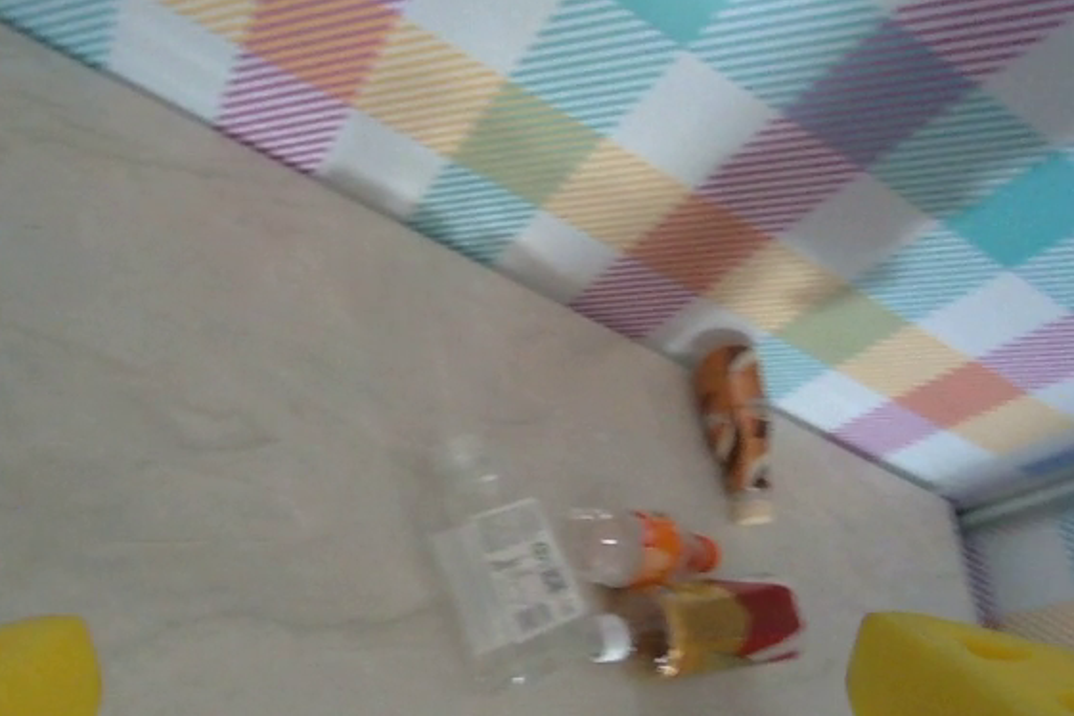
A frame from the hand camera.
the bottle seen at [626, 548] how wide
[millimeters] 53 millimetres.
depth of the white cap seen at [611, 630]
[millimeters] 510 millimetres.
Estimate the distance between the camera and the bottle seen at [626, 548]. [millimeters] 540 millimetres.
